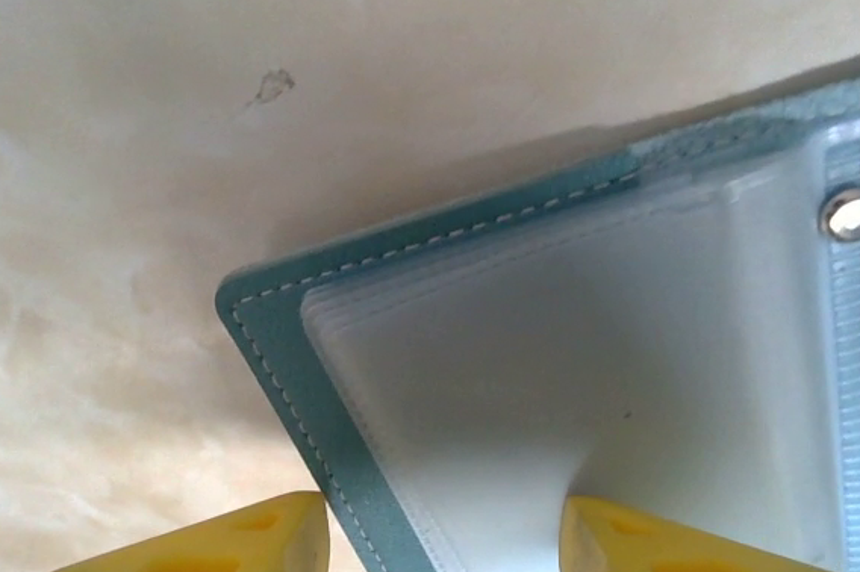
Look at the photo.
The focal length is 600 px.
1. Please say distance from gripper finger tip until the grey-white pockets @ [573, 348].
0.035 meters
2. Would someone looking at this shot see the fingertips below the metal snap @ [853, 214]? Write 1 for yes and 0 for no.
1
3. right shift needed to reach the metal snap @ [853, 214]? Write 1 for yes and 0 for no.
1
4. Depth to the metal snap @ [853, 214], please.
0.064 meters
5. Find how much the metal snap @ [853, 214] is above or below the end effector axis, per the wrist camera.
up: 0.053 meters
